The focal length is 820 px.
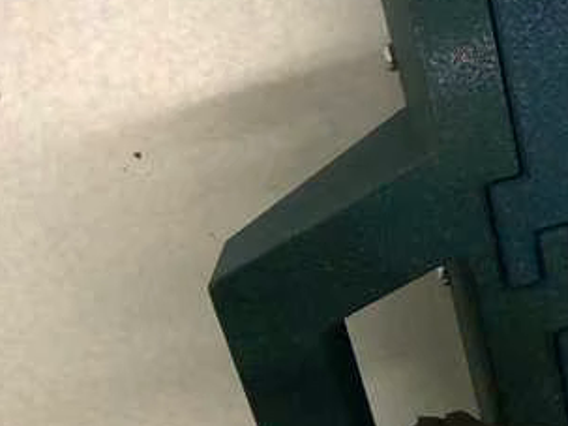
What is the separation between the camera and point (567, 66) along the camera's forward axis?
0.350ft

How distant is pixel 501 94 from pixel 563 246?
0.024 m

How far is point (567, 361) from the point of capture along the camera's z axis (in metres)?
0.119

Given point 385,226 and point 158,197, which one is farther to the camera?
point 158,197

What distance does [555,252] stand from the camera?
114 mm

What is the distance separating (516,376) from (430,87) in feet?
0.150

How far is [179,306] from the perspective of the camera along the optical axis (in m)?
0.213

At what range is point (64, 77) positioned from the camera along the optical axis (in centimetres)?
19.9

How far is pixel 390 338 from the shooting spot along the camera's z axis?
21.3 cm

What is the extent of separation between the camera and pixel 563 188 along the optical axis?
0.111m

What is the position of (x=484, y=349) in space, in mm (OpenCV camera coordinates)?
(31, 21, 120)

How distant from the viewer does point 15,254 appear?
0.694ft

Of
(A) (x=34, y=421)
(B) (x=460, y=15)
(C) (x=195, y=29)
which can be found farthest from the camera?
(A) (x=34, y=421)

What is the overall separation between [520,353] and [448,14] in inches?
1.99

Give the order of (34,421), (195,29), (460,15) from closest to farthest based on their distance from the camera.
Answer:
1. (460,15)
2. (195,29)
3. (34,421)

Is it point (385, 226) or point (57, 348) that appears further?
point (57, 348)

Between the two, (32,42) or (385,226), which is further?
(32,42)

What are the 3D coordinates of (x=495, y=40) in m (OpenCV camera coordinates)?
(0.028, -0.023, 0.107)

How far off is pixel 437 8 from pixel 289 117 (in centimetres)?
9.3

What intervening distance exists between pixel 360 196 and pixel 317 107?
86mm

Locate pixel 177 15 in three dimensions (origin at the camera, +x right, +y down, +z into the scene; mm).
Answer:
(-23, -44, 193)

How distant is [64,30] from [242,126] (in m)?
0.044

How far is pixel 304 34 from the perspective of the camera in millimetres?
193
